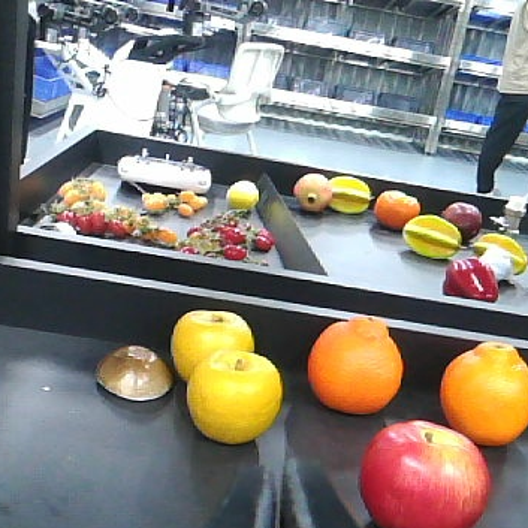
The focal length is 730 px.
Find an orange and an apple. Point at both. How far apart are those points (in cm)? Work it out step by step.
Orange: pixel (486, 392), depth ≈ 70.1 cm
Apple: pixel (424, 474), depth ≈ 53.1 cm
Offset in the image plane ≈ 10.6 cm
Depth offset = 70.1 − 53.1 = 17.0 cm
Straight-line distance = √(offset in the image plane² + depth offset²) = √(10.6² + 17.0²) = 20.0 cm
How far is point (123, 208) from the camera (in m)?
1.17
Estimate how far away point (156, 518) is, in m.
0.54
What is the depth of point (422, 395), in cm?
81.7
